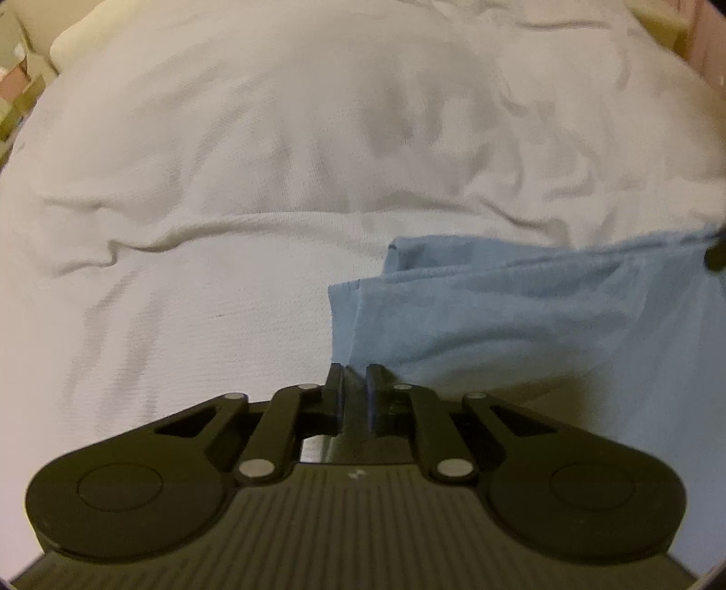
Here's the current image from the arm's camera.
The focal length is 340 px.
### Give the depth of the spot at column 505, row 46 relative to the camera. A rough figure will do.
About 10 inches.

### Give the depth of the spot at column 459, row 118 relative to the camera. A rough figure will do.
About 9 inches.

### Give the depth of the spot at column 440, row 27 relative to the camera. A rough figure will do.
About 11 inches.

